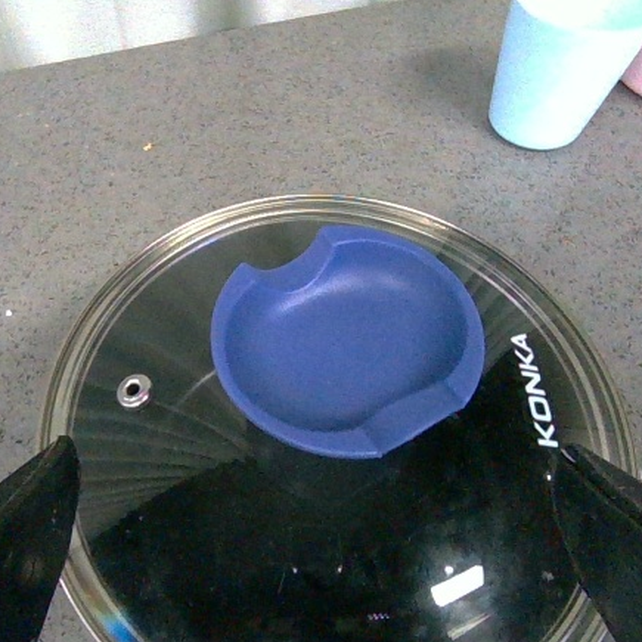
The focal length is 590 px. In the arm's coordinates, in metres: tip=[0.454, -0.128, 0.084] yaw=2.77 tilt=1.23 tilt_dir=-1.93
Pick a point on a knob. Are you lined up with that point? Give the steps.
Knob: pixel (346, 337)
Spot straight below the gripper: (291, 585)
Offset right in the image ≈ 0.012 m
Offset up in the image ≈ 0.039 m
Image right, in the arm's axes = (cos(yaw), sin(yaw)) = (cos(2.77), sin(2.77)) = (-0.932, 0.363)
Image up, in the arm's axes = (-sin(yaw), cos(yaw)) = (-0.363, -0.932)
Move = offset right × image right + offset up × image up = 0.012 × (-0.932, 0.363) + 0.039 × (-0.363, -0.932) = (-0.025, -0.032) m
Target = tip + move = (0.454, -0.128) + (-0.025, -0.032) = (0.429, -0.160) m
Length of the move = √((-0.025)² + (-0.032)²) = 0.041 m
Lined up (within 0.02 m)? 0.041 ≥ 0.02, so no
